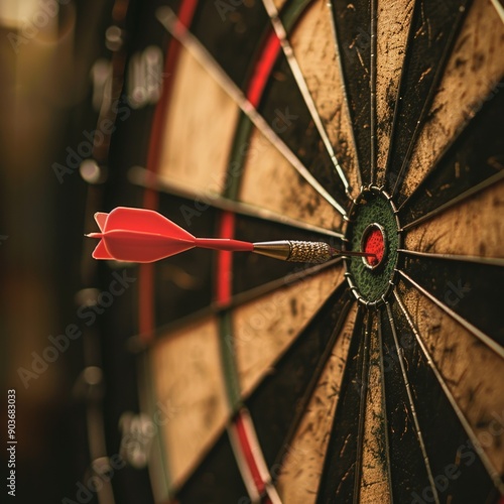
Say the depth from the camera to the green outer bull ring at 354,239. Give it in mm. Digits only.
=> 331
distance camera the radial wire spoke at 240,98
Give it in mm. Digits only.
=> 381
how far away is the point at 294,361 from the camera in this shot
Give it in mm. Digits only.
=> 356
